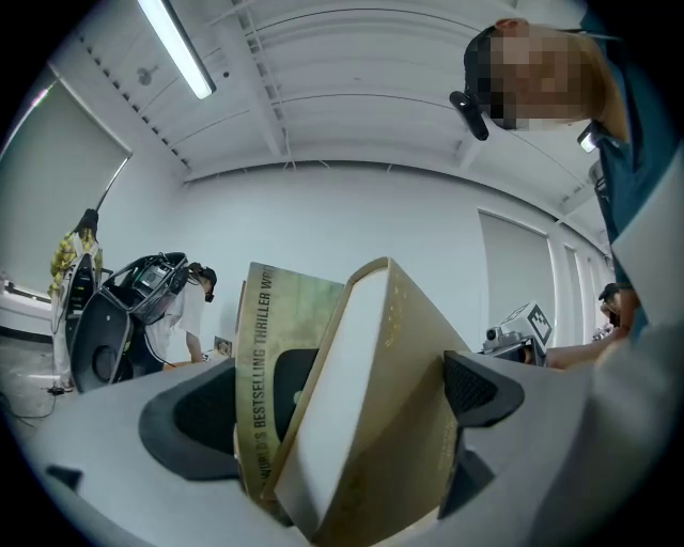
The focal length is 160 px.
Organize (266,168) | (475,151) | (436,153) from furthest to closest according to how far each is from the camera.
(266,168) → (436,153) → (475,151)

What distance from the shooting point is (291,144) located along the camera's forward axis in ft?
4.777

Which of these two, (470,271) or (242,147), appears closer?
(470,271)

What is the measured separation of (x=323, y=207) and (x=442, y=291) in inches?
49.83

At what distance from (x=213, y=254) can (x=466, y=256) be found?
2458 mm

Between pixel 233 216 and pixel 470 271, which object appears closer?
pixel 470 271

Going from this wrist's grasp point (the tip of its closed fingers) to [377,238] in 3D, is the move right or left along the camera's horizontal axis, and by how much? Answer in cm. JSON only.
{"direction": "right", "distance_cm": 27.0}

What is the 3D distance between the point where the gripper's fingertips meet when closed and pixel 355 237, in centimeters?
129.1

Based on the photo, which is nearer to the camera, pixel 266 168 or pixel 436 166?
pixel 436 166

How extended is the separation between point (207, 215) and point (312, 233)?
147.8cm

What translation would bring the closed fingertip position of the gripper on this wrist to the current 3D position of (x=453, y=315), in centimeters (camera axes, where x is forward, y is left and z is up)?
(100.0, -84.3, -25.5)

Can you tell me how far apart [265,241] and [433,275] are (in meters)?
1.490

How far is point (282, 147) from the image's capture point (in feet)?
4.578

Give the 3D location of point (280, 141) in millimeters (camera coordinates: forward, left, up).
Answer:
(1331, 662, 1399)

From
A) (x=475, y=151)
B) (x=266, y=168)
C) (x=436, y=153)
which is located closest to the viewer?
(x=475, y=151)

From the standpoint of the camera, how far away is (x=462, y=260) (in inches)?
47.47

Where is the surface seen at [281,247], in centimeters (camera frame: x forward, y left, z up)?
(138.3, 56.1, 25.9)

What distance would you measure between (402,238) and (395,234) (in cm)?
6.6

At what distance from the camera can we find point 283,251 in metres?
1.371

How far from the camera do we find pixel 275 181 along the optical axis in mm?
1600

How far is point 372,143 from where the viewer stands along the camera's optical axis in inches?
53.61

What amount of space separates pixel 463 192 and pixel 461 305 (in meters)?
1.201

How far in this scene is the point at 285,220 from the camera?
4.754 ft

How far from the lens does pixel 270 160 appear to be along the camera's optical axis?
149.1 cm

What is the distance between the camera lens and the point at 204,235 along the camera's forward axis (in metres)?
1.518

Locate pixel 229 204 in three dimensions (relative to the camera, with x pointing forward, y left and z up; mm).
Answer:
(1592, 1363, 850)

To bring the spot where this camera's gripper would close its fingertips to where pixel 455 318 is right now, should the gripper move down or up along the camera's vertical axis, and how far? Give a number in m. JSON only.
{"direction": "down", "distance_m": 0.280}
